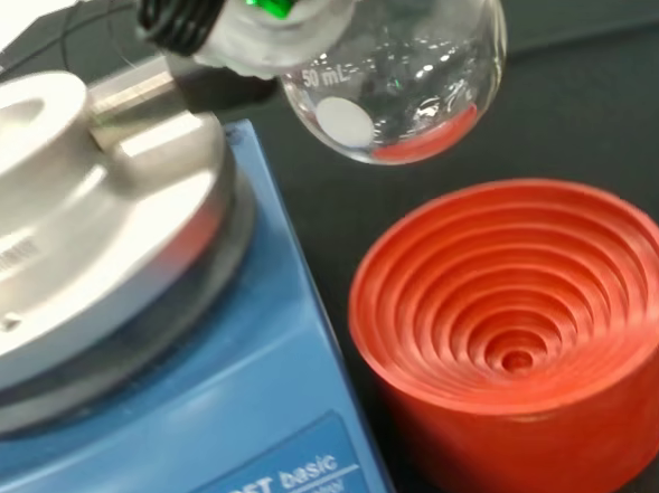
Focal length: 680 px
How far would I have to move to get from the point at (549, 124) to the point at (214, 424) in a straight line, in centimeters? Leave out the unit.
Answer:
23.2
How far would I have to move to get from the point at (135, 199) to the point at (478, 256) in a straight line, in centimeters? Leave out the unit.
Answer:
11.5
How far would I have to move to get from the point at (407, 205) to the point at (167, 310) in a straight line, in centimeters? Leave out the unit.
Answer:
15.4
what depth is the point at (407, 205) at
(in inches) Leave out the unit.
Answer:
12.6
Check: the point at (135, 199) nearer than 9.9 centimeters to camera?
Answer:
No
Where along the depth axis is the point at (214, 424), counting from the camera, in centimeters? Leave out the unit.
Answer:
17.6
